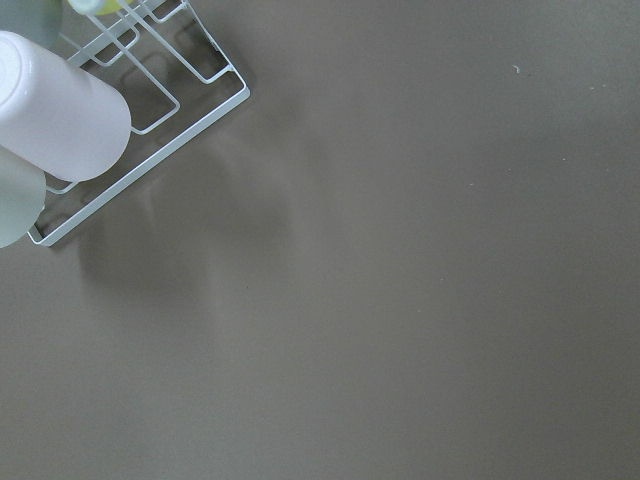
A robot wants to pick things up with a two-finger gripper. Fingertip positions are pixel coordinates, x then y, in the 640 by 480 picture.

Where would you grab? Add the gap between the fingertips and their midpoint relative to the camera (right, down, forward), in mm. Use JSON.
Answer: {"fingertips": [[138, 158], [152, 181]], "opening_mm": 26, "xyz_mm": [-155, -65, 411]}

